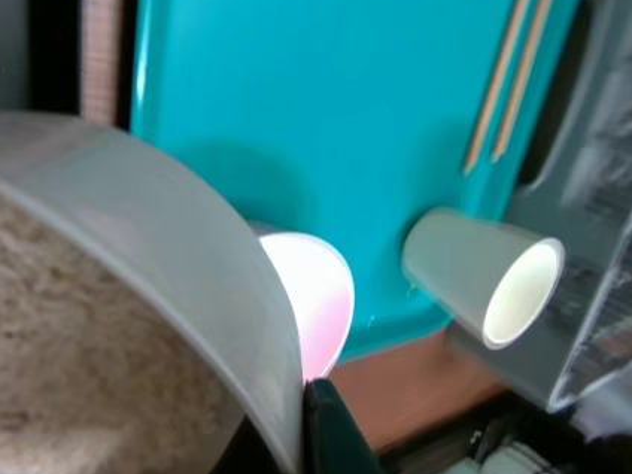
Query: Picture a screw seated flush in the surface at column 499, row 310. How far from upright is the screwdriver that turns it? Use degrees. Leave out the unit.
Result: 1
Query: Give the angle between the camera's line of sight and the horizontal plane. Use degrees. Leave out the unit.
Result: 44
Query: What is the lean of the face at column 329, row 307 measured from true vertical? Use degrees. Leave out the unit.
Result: 67
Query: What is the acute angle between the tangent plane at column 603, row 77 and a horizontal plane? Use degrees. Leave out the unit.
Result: 83
